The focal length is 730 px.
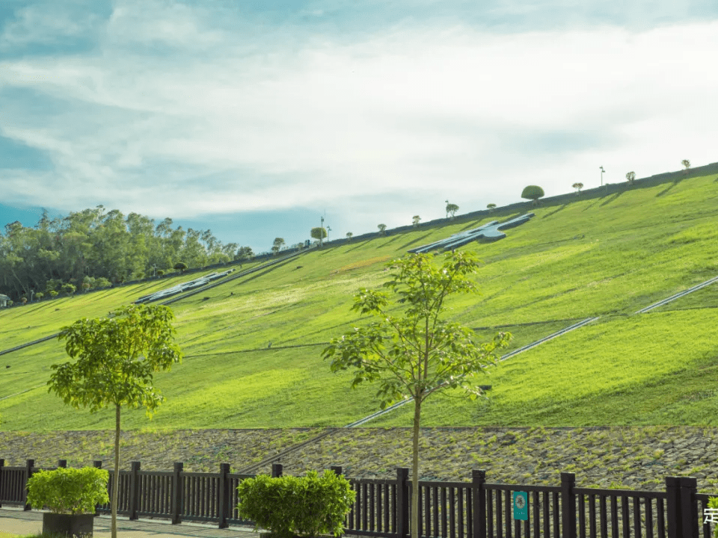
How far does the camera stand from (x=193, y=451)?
31398mm

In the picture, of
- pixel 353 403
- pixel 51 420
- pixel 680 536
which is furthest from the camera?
pixel 51 420

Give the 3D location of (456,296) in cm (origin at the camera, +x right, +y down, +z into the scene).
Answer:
(716, 201, 5396)

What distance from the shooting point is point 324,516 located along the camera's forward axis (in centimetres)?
1322

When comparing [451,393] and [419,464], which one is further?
[451,393]

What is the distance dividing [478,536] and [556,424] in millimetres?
11985

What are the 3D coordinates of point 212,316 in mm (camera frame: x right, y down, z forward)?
(-15368, 4995, 76778)

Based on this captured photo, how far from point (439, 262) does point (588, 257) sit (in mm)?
12932

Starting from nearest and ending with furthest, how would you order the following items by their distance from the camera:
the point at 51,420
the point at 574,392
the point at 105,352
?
1. the point at 105,352
2. the point at 574,392
3. the point at 51,420

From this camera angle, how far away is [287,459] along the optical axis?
27.5 meters

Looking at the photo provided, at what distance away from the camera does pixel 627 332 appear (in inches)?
1376

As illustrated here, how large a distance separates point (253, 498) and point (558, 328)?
95.0 feet

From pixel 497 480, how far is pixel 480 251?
54608 mm

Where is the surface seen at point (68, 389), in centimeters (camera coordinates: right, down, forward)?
(-575, 239, 1440)

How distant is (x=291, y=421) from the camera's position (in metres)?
33.1

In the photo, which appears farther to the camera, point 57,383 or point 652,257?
point 652,257

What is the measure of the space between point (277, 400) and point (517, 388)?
13158 millimetres

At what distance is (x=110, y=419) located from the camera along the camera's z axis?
41.2 metres

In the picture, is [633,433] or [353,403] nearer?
[633,433]

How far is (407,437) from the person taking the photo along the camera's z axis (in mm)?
26993

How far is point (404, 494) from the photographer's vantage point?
50.6 feet

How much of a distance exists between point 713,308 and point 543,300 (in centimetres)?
1342

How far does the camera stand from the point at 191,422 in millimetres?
37526
